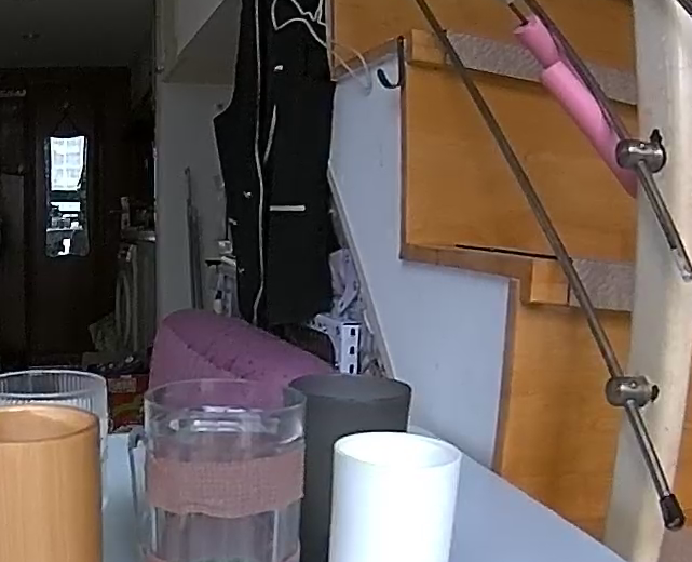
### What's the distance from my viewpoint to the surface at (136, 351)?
about 3787 mm

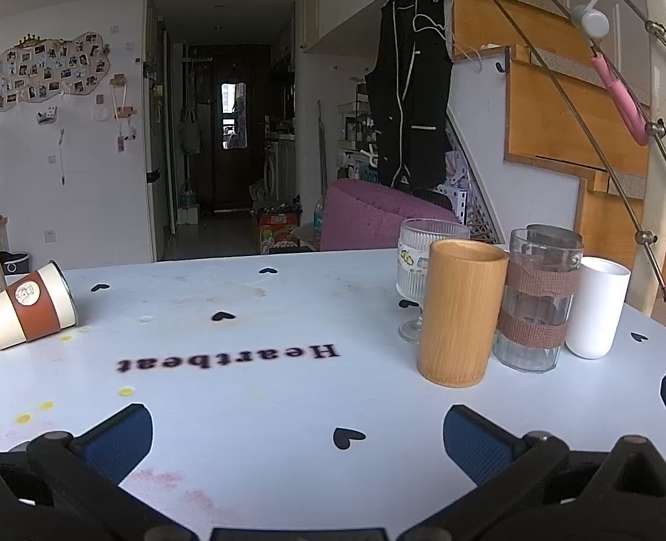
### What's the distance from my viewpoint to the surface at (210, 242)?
about 3576 mm

